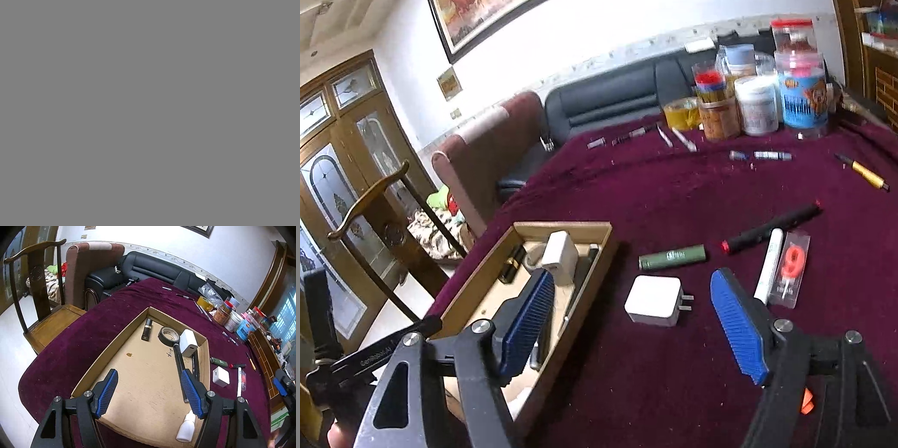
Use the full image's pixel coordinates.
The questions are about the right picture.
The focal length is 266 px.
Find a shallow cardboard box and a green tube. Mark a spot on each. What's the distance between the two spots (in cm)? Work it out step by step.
Shallow cardboard box: at (596, 264), depth ≈ 29.9 cm
Green tube: at (673, 257), depth ≈ 30.0 cm
Offset across the image ≈ 8.8 cm
Depth offset = 30.0 - 29.9 = 0.1 cm
Straight-line distance = sqrt(offset across the image^2 + depth offset^2) = sqrt(8.8^2 + 0.1^2) = 8.8 cm
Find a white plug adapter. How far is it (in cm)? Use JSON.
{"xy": [654, 300], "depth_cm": 24.5}
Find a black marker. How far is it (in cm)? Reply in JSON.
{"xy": [767, 228], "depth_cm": 28.2}
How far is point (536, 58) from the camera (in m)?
1.687
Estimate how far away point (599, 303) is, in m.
0.289
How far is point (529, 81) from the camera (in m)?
1.806
